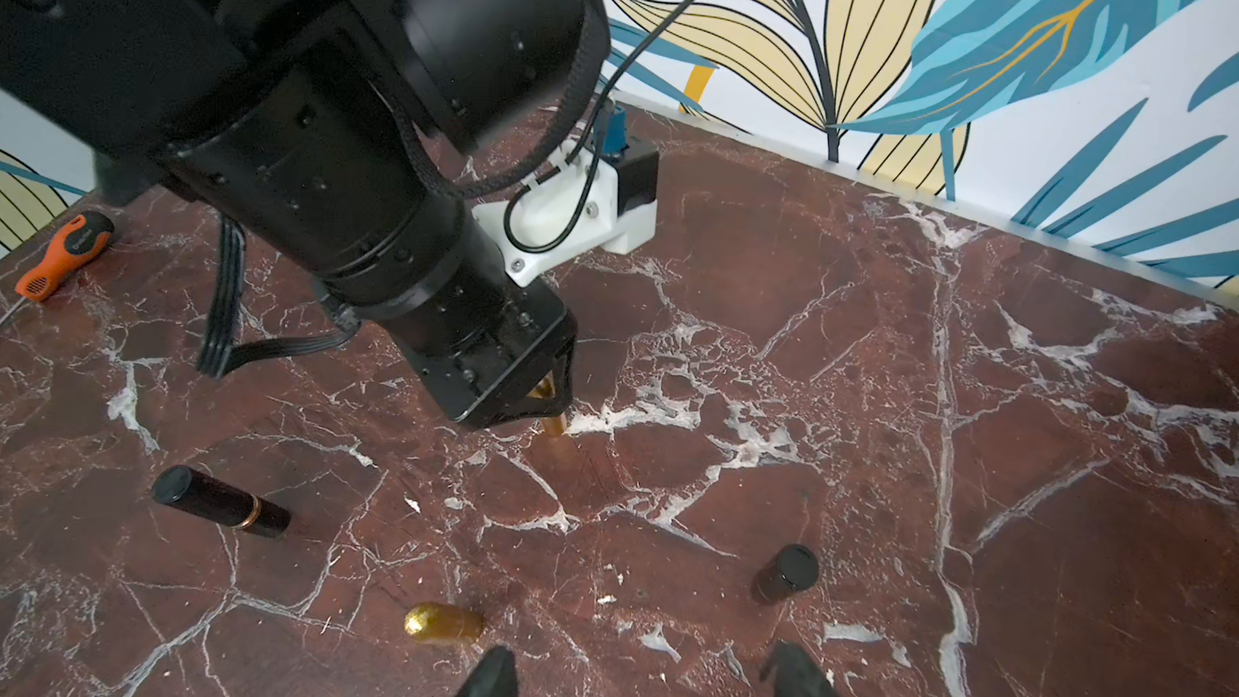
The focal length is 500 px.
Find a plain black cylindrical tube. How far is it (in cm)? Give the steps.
Location: (190, 491)
Opposite edges: (157, 479), (288, 524)
Size in the image = √((288 - 157)² + (524 - 479)²) = 139 px
Real size ≈ 7.9 cm
Distance from the camera = focal length × real size / size in the image = 500 × 7.9 / 139 = 28.4 cm
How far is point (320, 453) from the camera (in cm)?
35.2
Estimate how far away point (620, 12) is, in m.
0.479
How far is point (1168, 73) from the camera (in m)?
0.332
